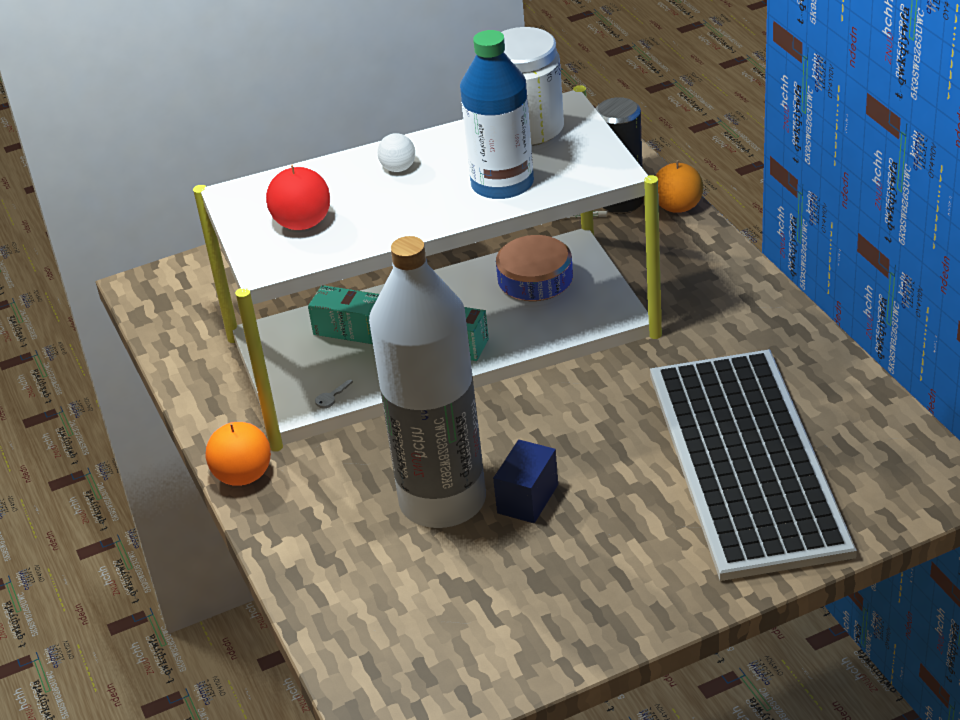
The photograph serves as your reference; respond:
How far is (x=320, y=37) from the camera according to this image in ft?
7.785

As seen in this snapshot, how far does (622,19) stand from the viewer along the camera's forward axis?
4.267 meters

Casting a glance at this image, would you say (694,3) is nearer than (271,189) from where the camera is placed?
No

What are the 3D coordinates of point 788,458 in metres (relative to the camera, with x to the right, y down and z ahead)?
(0.304, 0.097, 1.751)

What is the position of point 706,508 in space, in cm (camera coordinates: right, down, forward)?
(21.8, 14.3, 170.8)

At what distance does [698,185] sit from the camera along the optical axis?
2078 mm

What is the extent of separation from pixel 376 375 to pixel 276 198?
9.59 inches

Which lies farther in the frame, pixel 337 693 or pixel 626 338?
pixel 626 338

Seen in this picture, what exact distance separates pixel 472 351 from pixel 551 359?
86mm

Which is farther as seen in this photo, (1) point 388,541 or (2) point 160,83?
(2) point 160,83

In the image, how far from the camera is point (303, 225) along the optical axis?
1.767 meters

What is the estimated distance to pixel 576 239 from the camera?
6.735 ft

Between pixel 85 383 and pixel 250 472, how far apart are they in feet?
5.546

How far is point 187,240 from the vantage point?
2.464 m

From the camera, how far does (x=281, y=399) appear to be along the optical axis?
1880 millimetres

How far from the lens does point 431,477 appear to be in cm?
169.5

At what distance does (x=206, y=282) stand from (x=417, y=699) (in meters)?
0.691
